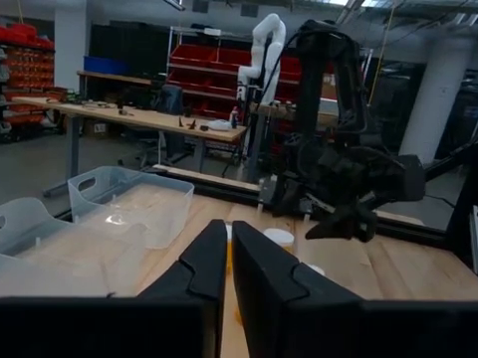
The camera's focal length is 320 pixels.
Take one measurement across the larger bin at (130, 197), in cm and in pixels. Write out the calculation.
Actual size: about 21.1 cm
Edge pixels: (69, 192), (186, 219)
Size in pixels = sqrt((186 - 69)^2 + (219 - 192)^2) = 120 px
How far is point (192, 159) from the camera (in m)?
3.535
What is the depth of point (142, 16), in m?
4.580
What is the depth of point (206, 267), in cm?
7.2
